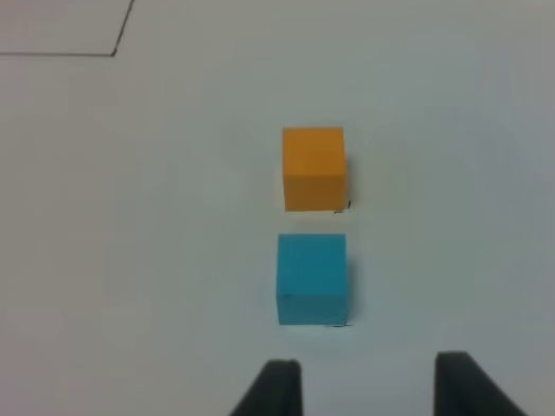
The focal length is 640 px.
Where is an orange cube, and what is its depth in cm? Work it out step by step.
Location: (315, 167)
Edges: (314, 127), (314, 211)
Apparent size = 211 - 127 = 84 px
Real size ≈ 5.6 cm
Depth = focal length * real size / apparent size = 640 * 5.6 / 84 = 42.7 cm
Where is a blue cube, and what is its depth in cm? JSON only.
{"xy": [312, 277], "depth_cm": 36.6}
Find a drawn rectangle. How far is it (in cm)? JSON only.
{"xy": [114, 54], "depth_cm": 52.3}
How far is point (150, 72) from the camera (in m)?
0.513
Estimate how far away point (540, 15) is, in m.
0.568
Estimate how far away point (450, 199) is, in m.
0.451
